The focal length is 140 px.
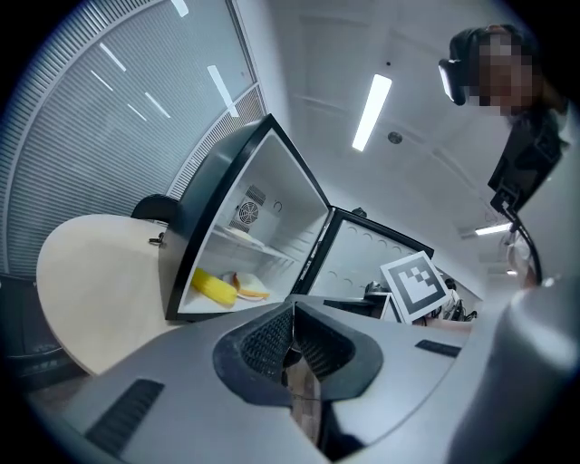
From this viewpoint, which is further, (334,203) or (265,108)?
(334,203)

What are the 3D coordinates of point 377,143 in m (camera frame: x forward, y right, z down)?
(2.131, 1.687, -1.747)

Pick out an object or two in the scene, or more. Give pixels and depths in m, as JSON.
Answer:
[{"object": "corn", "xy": [214, 287], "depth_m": 0.288}]

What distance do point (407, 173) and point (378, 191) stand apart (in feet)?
2.659

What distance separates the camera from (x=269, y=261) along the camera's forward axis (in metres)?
0.576

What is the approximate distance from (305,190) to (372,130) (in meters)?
1.898

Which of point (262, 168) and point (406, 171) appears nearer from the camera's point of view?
point (262, 168)

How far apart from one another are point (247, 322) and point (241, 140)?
0.298 metres

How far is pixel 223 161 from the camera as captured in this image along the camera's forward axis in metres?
0.239

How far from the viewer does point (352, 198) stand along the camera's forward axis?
2.785 m

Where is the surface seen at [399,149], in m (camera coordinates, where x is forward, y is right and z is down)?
(1.978, 2.074, -1.594)

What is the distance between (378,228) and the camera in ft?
1.446

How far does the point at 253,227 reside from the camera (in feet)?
1.724

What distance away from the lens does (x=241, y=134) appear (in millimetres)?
251

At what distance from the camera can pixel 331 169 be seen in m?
2.896

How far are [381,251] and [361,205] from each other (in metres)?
2.694

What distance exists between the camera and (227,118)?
1.036 m

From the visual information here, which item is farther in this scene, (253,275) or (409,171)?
(409,171)
